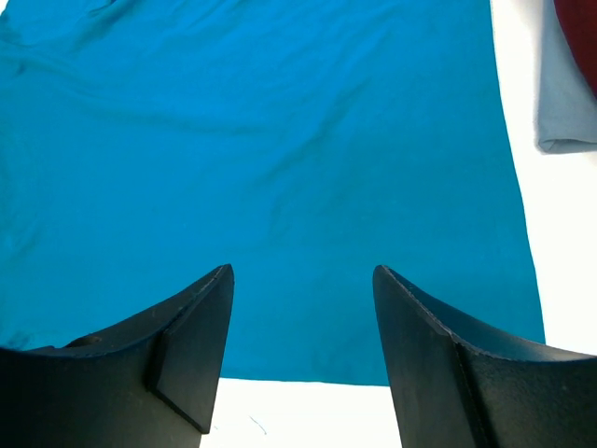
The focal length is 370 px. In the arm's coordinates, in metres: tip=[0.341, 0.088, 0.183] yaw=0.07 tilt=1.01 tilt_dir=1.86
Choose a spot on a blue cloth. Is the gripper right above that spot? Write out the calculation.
Blue cloth: at (305, 144)
Where the gripper would land: (370, 268)
Offset right in the image ≈ -0.056 m
Offset up in the image ≈ 0.112 m
Image right, in the arm's axes = (cos(yaw), sin(yaw)) = (cos(0.07), sin(0.07)) = (0.998, 0.070)
Image up, in the arm's axes = (-sin(yaw), cos(yaw)) = (-0.070, 0.998)
Move = offset right * image right + offset up * image up = -0.056 * (0.998, 0.070) + 0.112 * (-0.070, 0.998) = (-0.064, 0.108) m
New position = tip + move = (0.341, 0.088) + (-0.064, 0.108) = (0.277, 0.196) m
Length of the move = sqrt((-0.064)^2 + 0.108^2) = 0.126 m
Lined up (within 0.02 m)? 0.126 >= 0.02, so no
